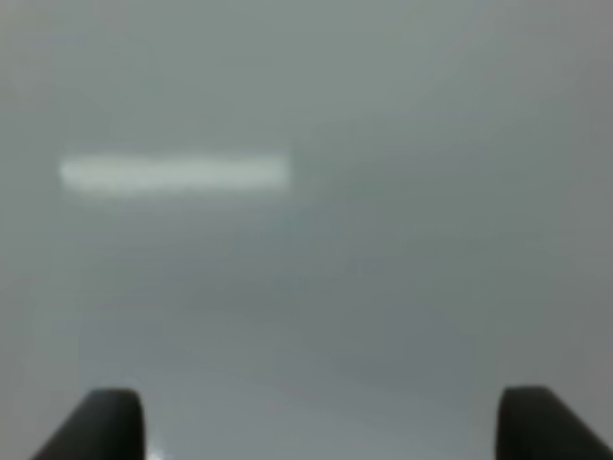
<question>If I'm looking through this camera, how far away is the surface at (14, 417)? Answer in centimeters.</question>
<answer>25.6 cm</answer>
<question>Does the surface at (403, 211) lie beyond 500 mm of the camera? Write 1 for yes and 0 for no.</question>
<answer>0</answer>
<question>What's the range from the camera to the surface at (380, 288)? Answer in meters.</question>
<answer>0.270 m</answer>
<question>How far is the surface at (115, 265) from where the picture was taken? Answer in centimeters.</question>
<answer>25.8 cm</answer>
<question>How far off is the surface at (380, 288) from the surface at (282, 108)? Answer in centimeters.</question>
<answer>5.2 cm</answer>
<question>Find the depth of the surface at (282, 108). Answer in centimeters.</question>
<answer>26.2 cm</answer>
